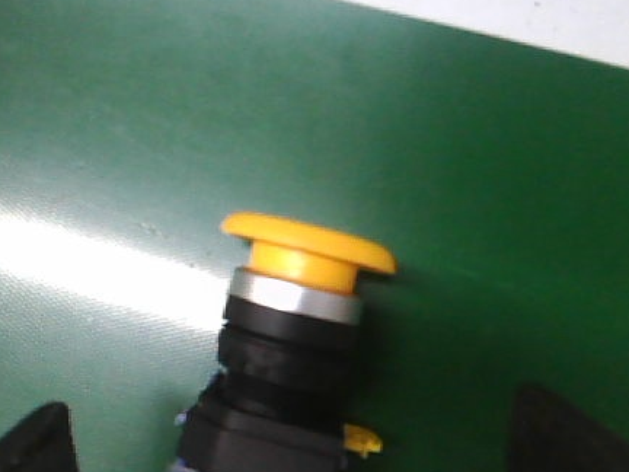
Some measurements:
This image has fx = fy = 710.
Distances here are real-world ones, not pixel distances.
Distance, point 181,115 to point 74,332? -> 5.8 centimeters
Work out how far point 404,143 is from the camera's viewpoint. -> 17.4 centimeters
Is point 139,152 nearer than 30 centimeters to the camera or not? -> Yes
Give the depth of point 181,115 relative to the camera. -> 17.4 centimeters
From the viewpoint of this shot, is point 552,25 under 7 centimeters away? -> No
Could you estimate how far point 74,332 is from the camera? -> 16.6 centimeters
how far away is point 441,82 from the camera in this shot -> 17.6 centimeters
How far is it from point 139,152 over to point 552,25? -> 10.5 centimeters
